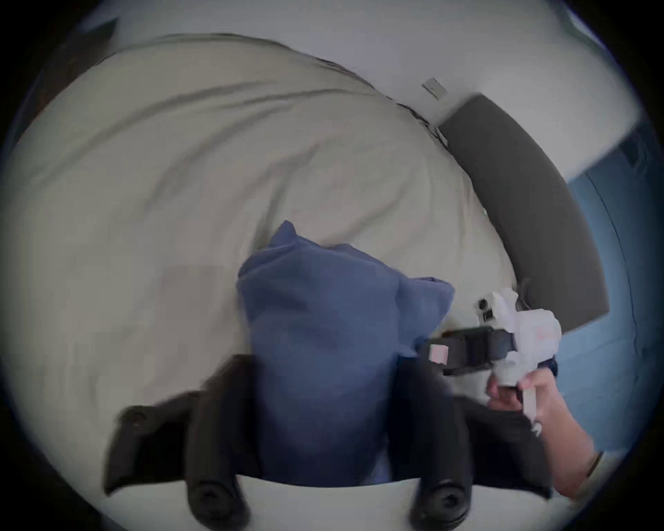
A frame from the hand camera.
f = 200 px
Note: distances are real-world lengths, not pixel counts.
dist pixel (x=389, y=183) to pixel (x=429, y=104)	49.3 inches.
pixel (x=451, y=148) depth estimate	38.9 inches.
depth margin pixel (x=389, y=183) over pixel (x=260, y=164)	4.6 inches.
